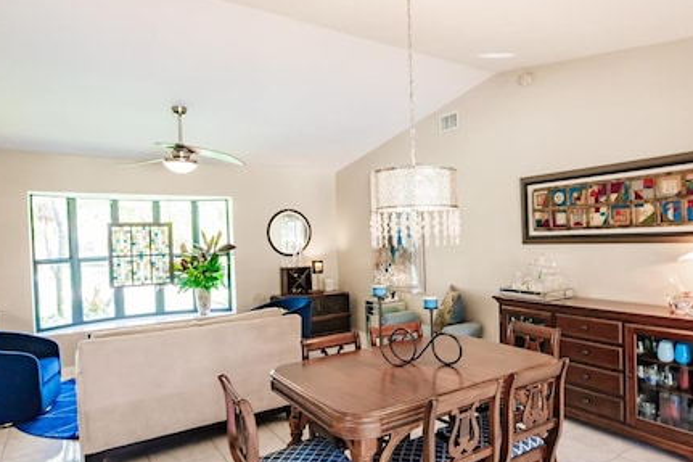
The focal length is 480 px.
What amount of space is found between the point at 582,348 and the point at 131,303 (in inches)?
222

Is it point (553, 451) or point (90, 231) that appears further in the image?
point (90, 231)

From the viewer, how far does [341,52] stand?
13.5 feet

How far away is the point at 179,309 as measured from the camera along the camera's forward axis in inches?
276

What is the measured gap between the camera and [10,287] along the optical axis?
5.66 meters

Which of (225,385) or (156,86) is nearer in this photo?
(225,385)

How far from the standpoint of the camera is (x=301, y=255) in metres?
7.23

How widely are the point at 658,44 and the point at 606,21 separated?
706 millimetres

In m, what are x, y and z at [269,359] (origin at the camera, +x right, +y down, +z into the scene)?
(-0.59, 1.01, 3.83)

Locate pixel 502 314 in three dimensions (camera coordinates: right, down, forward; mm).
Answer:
(1371, 732, 4085)

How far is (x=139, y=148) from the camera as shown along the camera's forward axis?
19.3 ft

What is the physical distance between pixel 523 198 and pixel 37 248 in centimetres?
557

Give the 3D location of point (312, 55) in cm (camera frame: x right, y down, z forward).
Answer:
(-26, -145, 411)

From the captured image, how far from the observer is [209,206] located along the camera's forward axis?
23.3 ft

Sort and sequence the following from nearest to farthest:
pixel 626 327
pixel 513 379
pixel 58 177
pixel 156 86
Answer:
1. pixel 513 379
2. pixel 626 327
3. pixel 156 86
4. pixel 58 177

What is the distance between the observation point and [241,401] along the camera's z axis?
1.88 metres

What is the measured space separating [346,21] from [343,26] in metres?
0.12

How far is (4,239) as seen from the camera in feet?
18.5

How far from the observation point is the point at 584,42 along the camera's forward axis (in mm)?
3462

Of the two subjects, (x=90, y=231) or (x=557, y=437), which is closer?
(x=557, y=437)

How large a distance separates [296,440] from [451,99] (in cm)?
391

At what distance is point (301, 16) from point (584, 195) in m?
2.64

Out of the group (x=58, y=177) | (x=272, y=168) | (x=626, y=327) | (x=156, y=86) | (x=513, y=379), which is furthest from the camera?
(x=272, y=168)
